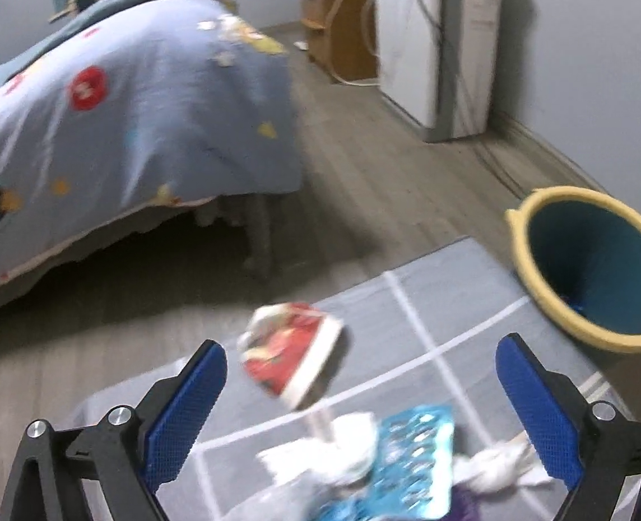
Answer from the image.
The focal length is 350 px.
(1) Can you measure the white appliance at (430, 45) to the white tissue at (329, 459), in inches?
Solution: Approx. 36.9 in
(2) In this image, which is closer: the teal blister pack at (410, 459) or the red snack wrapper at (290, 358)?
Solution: The teal blister pack
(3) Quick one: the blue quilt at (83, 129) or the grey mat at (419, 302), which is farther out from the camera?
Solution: The blue quilt
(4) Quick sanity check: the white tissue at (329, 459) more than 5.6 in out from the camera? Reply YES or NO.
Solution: YES
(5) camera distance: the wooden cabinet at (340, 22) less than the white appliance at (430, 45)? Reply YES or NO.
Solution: NO
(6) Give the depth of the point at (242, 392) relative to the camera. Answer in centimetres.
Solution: Approx. 31.3 cm
